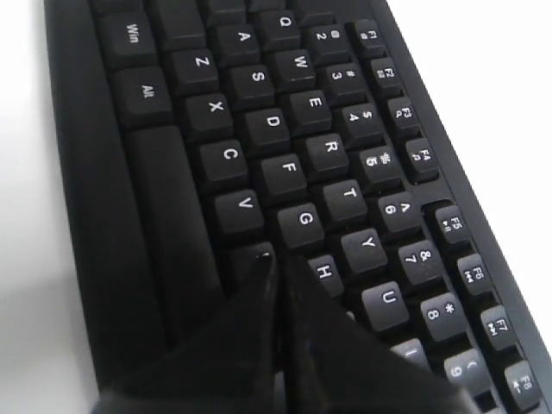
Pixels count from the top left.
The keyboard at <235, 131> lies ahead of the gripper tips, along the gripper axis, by 5.1cm.
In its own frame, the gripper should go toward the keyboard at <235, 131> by 1.6cm to the left and 4.0cm up.
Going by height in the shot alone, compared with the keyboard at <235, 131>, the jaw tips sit lower.
